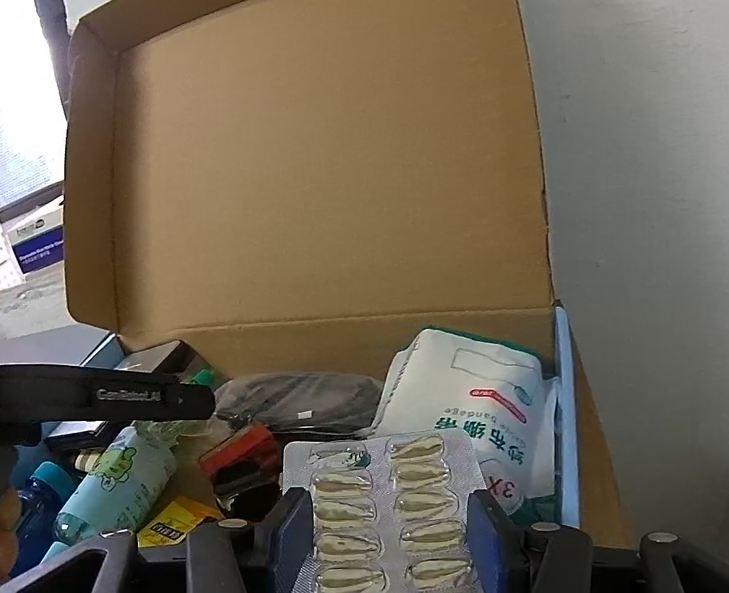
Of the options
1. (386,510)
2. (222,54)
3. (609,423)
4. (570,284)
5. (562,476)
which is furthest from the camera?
(609,423)

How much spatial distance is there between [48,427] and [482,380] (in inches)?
10.97

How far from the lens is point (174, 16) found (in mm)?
347

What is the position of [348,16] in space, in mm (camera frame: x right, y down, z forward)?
(-12, -181, 314)

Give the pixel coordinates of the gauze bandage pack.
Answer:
(470,403)

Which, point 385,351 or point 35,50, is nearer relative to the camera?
point 385,351

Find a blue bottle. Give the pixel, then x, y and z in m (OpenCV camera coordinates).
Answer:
[40, 504], at (-0.188, 0.111, 0.250)

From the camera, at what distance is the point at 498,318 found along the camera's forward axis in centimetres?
28.9

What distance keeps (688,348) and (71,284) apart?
48.7 cm

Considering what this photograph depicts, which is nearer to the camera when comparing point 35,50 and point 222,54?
point 222,54

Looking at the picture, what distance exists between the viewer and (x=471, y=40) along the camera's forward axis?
0.290 m

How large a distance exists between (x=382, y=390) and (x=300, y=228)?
4.40 inches

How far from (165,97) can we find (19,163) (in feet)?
5.269

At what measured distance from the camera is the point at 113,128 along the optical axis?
381 mm

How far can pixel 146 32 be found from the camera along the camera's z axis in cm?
36.0

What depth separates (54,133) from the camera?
146.8cm

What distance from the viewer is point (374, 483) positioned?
0.148m

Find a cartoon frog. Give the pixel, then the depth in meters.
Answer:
[115, 475], 0.249 meters

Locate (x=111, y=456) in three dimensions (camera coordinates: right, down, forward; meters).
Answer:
(-0.138, 0.082, 0.258)

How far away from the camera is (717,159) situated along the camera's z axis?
32.6 cm
